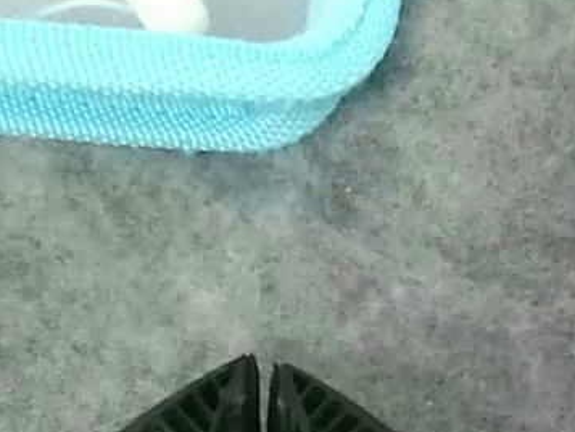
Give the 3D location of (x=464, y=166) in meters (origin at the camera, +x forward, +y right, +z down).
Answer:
(0.143, 0.035, -0.010)

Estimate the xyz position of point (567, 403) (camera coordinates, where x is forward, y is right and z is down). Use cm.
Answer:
(13.6, 5.4, 3.6)

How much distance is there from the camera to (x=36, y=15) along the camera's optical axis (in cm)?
14.5

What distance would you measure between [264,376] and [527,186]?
0.06 metres

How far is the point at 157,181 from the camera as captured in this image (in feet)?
0.46

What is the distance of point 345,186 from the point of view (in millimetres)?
142

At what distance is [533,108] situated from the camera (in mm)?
145

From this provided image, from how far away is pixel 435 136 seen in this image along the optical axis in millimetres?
144

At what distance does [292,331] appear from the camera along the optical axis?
0.449 feet

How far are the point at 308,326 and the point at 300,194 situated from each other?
26 millimetres

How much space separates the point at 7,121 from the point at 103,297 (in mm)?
35

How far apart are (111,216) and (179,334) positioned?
0.084ft

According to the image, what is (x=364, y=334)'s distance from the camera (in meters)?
0.14

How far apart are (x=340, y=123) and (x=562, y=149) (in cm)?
4.5

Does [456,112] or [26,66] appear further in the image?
[456,112]

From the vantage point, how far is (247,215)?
140 millimetres

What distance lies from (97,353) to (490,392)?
7.5 centimetres

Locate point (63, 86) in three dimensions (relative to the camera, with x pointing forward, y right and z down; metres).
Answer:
(0.118, -0.035, -0.020)

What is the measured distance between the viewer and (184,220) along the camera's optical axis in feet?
0.46

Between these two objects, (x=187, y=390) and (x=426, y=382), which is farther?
(x=426, y=382)
